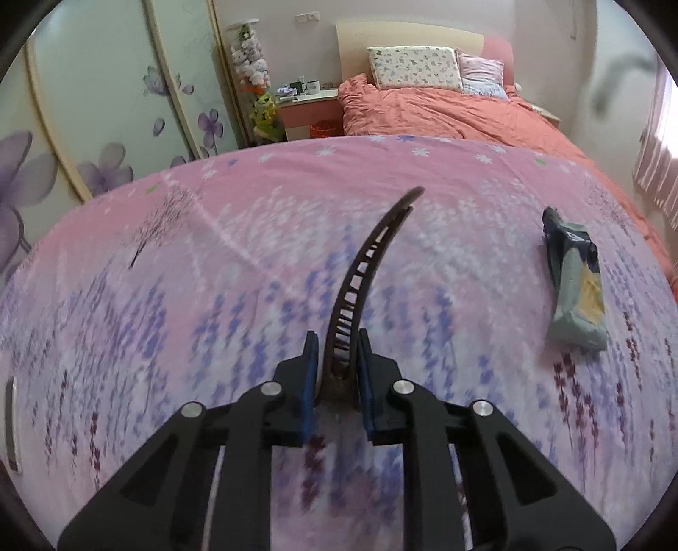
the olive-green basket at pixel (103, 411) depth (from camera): Olive-green basket not found.
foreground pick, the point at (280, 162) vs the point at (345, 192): The point at (345, 192).
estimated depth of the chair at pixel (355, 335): Not visible.
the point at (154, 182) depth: 31.1 cm.
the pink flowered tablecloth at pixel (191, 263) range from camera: 18.5 cm.
